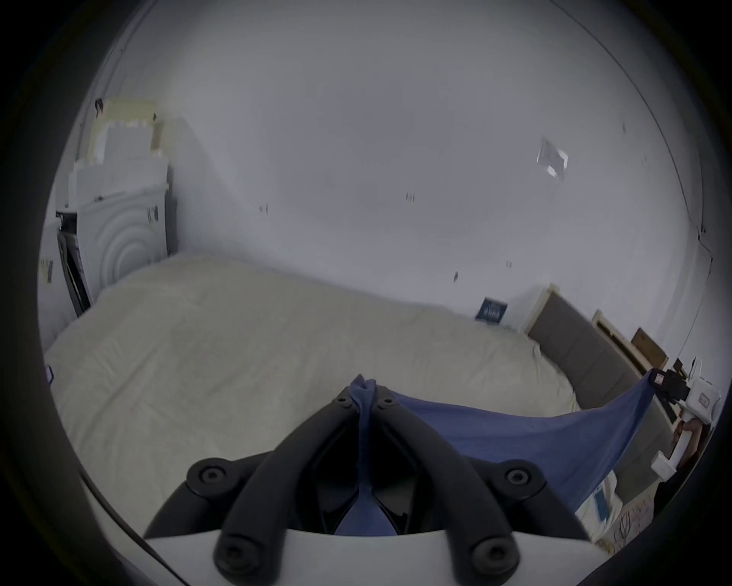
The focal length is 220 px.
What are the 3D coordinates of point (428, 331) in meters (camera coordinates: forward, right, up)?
(0.833, 0.246, -0.150)

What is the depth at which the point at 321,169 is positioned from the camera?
815 millimetres

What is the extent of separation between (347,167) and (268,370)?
808 mm

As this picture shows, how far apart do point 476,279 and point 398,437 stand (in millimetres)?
1099

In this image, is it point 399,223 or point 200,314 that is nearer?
point 200,314

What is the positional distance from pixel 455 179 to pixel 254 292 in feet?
3.112

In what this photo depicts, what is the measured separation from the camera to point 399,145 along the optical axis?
75.6 cm

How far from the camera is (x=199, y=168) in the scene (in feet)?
2.571

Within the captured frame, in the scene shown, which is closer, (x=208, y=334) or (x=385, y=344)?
(x=208, y=334)

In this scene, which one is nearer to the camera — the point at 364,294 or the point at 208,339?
the point at 208,339

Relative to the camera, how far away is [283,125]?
714mm

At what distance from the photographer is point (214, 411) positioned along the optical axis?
0.335m

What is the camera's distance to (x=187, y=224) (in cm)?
92.2

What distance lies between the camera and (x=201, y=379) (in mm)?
384

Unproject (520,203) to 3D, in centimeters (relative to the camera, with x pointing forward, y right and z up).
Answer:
(81.8, 74.3, 43.6)

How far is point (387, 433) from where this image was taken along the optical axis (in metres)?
0.074

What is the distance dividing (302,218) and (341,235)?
20.0cm

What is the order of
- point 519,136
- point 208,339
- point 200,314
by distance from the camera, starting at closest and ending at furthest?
point 208,339, point 200,314, point 519,136

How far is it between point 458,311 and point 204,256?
4.369 feet

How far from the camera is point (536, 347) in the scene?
84.8 centimetres

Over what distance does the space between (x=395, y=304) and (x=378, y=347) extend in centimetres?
32.8

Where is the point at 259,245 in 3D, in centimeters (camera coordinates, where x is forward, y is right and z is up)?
(97.5, -53.6, 24.1)

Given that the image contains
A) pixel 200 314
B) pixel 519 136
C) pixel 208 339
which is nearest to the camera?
pixel 208 339
